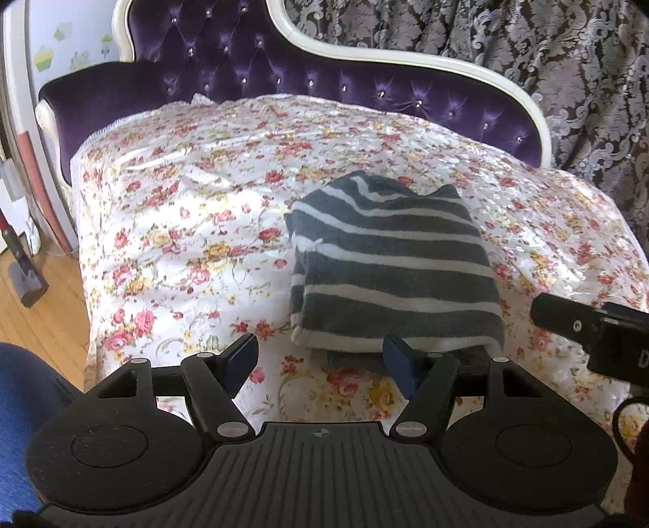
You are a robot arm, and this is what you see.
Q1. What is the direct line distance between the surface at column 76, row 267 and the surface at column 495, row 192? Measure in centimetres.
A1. Roughly 107.6 cm

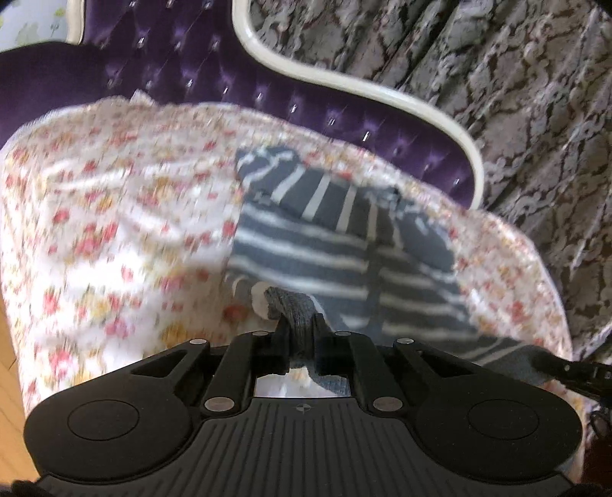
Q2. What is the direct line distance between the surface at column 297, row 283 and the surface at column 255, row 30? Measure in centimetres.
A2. Roughly 67.6 cm

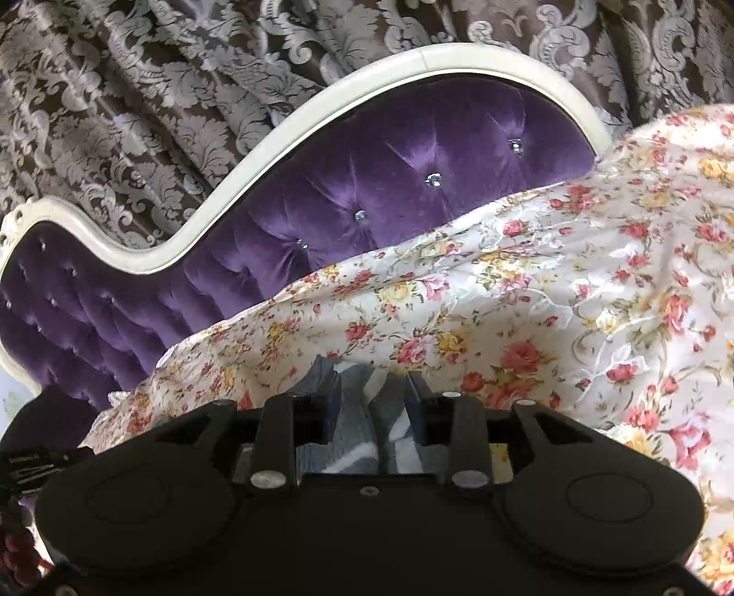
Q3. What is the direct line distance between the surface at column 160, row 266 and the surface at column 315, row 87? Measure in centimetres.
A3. Roughly 39.9 cm

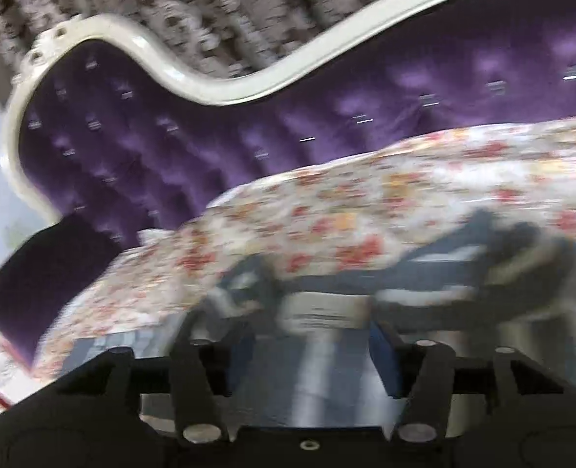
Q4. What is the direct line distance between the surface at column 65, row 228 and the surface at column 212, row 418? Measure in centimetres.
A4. Roughly 79.3 cm

